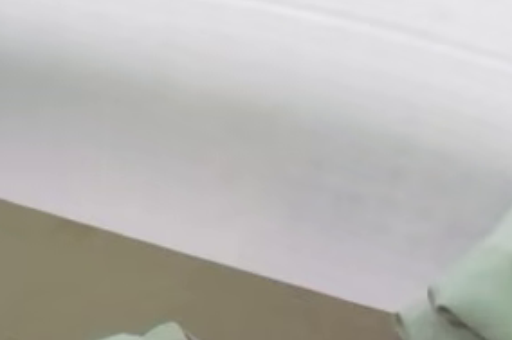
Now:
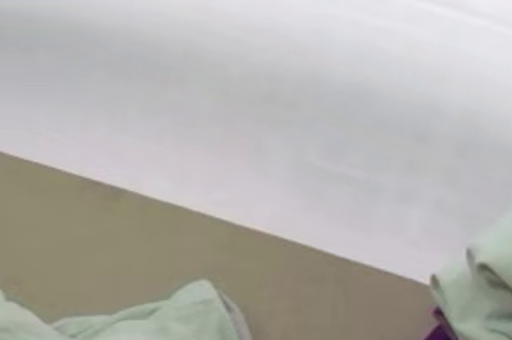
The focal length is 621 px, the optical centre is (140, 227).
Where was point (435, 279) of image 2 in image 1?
[398, 317]
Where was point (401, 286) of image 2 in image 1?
[369, 320]
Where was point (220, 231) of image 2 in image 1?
[190, 268]
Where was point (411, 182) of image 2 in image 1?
[380, 213]
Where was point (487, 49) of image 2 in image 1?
[453, 79]
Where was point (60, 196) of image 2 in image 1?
[31, 237]
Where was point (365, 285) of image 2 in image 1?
[333, 318]
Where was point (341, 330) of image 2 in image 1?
out of view
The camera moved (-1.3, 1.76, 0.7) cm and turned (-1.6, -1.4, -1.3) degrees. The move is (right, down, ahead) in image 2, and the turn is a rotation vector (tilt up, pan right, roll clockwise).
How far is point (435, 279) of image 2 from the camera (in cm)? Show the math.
Match in image 1: (398, 317)
Lens distortion: too large to triangulate
Depth by eye ≈ 33.6 cm
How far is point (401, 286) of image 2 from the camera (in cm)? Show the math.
Match in image 1: (369, 320)
Lens distortion: too large to triangulate
Depth by eye ≈ 45.2 cm
